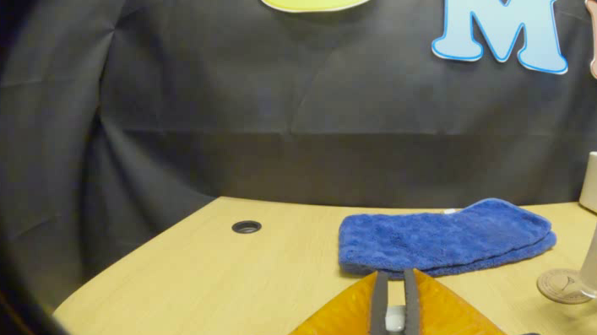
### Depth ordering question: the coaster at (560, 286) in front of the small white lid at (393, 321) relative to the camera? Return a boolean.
False

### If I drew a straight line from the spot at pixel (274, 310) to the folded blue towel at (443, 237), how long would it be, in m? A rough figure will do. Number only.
0.28

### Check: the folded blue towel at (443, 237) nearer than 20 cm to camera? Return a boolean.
False

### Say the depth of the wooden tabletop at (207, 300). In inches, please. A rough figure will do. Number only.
12

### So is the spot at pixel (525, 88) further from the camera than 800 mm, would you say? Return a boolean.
False

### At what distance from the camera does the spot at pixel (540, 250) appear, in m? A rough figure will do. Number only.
0.28

